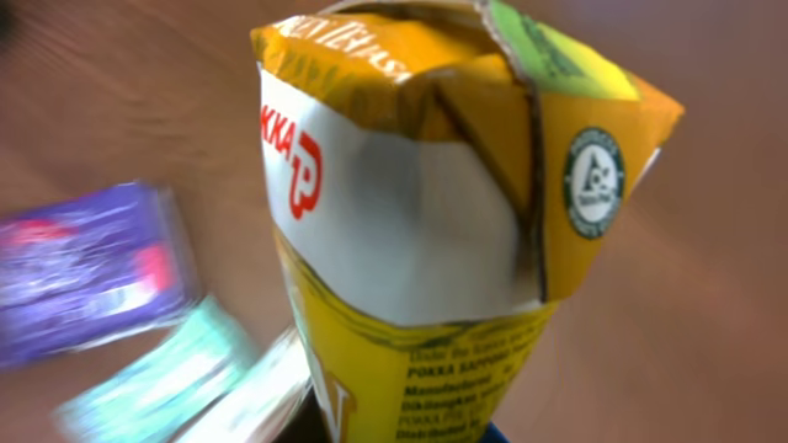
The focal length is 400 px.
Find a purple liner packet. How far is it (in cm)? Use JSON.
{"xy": [94, 282], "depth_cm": 31.9}
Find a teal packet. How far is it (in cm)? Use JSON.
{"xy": [136, 410], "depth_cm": 32.4}
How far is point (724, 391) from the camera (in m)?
0.382
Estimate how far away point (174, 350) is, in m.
0.345
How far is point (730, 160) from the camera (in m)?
0.362
